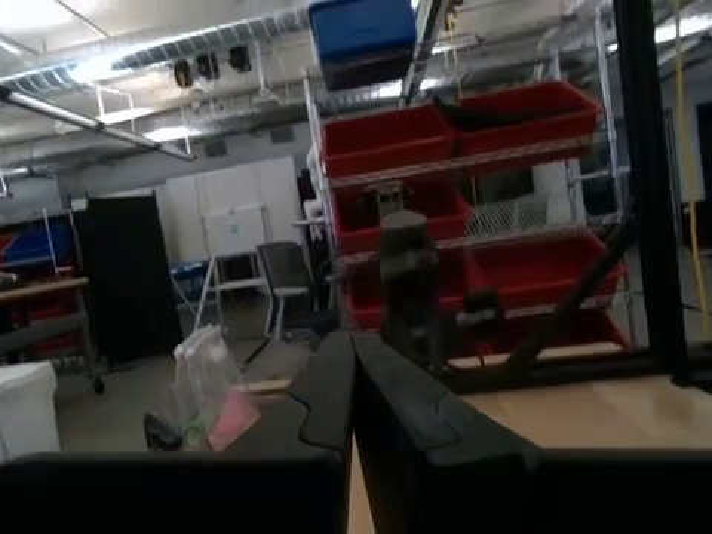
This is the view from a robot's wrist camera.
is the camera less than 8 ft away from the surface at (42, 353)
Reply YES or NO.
NO
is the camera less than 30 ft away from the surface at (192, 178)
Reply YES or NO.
YES
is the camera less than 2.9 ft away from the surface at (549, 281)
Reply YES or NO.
NO
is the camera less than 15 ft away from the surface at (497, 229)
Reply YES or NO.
YES
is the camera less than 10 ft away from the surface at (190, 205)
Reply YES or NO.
NO
